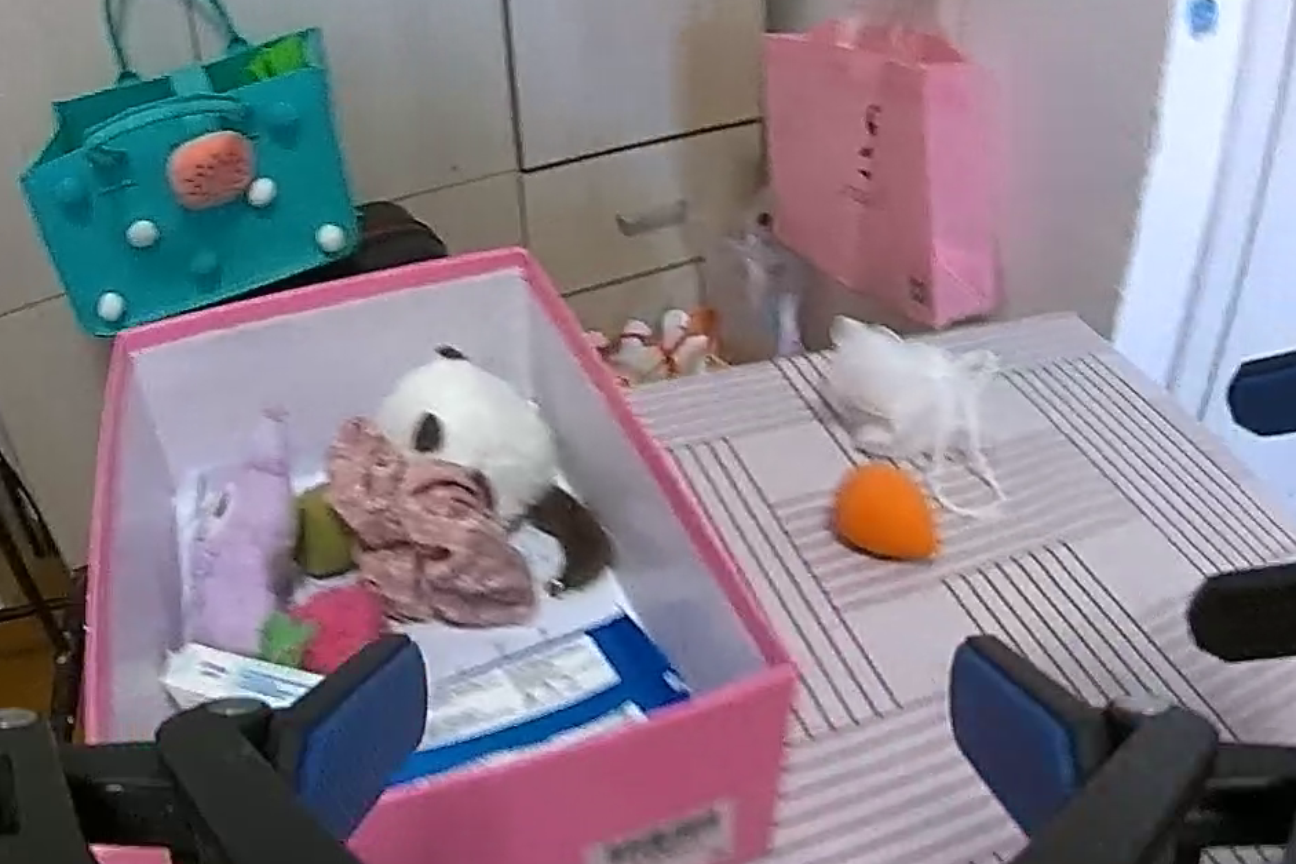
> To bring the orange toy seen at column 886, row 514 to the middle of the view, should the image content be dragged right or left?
Left
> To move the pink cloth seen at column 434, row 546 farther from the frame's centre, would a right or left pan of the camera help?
Right
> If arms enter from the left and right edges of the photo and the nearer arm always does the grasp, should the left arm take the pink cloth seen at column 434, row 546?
Yes
